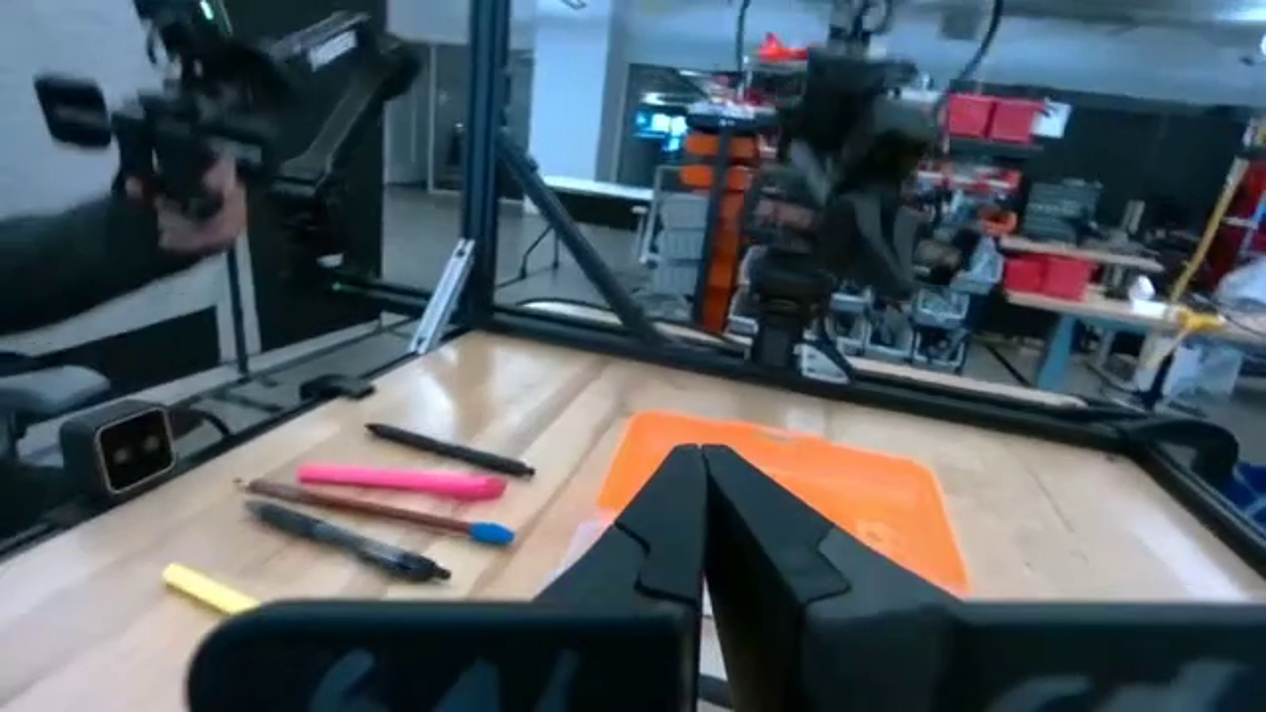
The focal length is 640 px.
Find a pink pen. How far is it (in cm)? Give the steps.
Location: (471, 487)
Opposite edges: (300, 470), (502, 490)
Apparent size = sqrt((502 - 300)^2 + (490 - 470)^2) = 203 px
Real size: about 13.7 cm
Depth = focal length * real size / apparent size = 640 * 13.7 / 203 = 43.2 cm
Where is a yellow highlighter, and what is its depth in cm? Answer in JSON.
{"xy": [208, 592], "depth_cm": 32.0}
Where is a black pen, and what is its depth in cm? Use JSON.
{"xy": [406, 564], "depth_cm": 35.1}
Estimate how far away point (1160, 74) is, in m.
3.789
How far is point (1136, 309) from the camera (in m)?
2.015
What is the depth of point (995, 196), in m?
2.025
